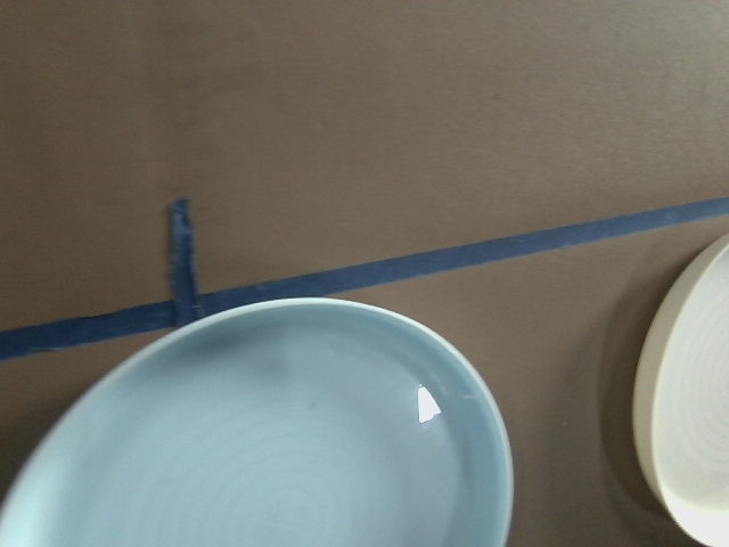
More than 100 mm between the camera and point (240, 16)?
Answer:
Yes
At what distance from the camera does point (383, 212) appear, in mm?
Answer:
Approx. 213 mm
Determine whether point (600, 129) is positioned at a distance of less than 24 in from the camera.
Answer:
Yes
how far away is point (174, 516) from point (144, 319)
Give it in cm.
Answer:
Approx. 7.5 cm
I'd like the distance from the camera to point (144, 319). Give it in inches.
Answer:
Approx. 7.4 in
